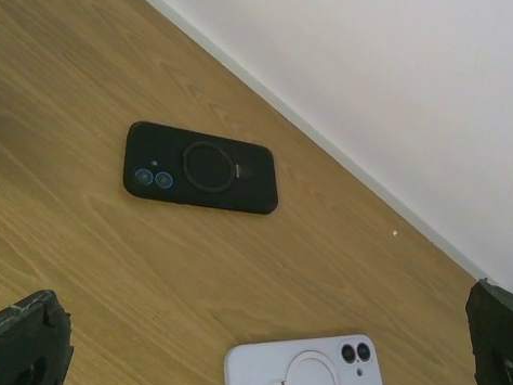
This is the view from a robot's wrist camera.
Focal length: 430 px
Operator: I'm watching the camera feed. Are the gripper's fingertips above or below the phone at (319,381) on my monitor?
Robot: above
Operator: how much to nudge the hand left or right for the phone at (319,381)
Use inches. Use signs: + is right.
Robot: +1.7
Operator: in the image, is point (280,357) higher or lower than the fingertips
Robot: lower
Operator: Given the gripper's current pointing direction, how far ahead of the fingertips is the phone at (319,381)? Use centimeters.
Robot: 16.9
